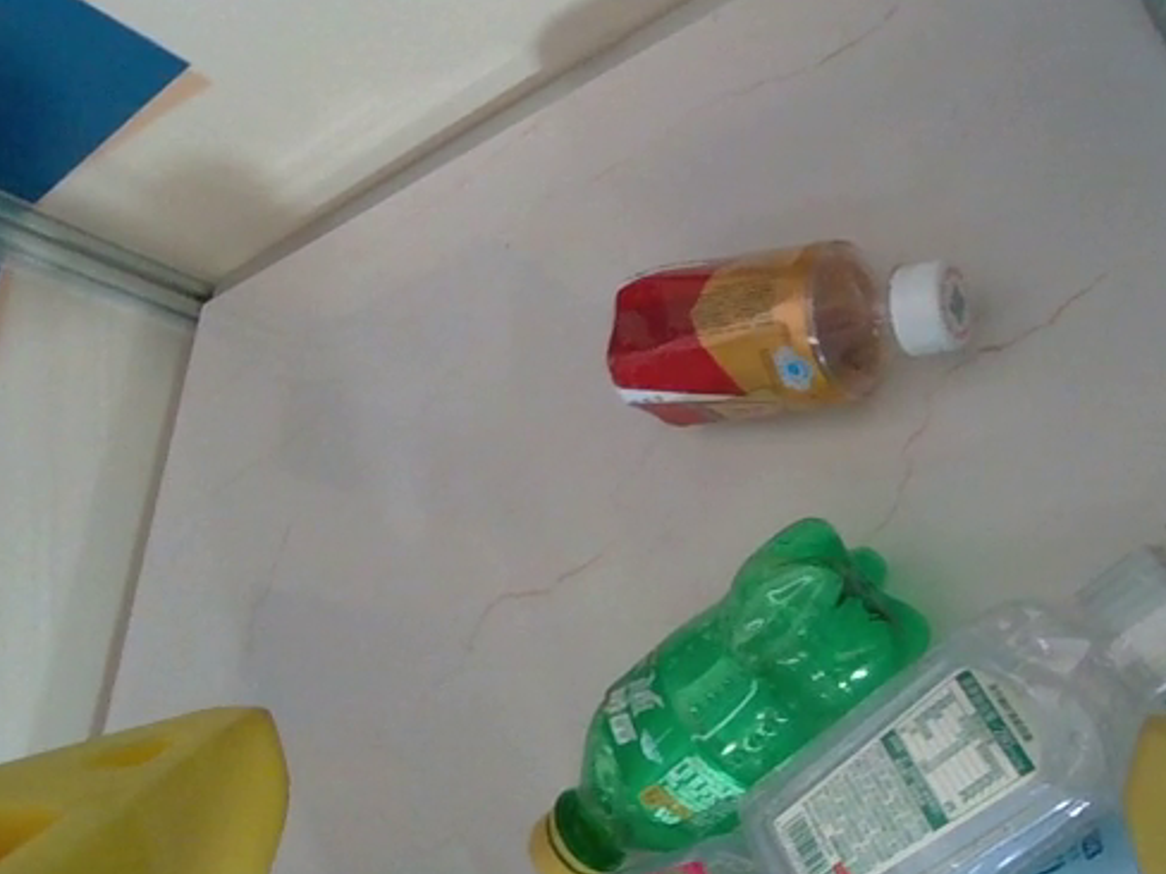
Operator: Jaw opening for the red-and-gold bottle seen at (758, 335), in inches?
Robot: Just about 2.3 in.
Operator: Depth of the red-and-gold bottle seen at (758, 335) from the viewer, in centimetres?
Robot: Looks like 32.2 cm.
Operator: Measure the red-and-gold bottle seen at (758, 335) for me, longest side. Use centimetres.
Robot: 13.3 cm.
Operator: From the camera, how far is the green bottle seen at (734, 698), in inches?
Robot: Roughly 11.1 in from the viewpoint.
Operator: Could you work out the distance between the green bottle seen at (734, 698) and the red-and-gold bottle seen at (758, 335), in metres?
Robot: 0.120 m
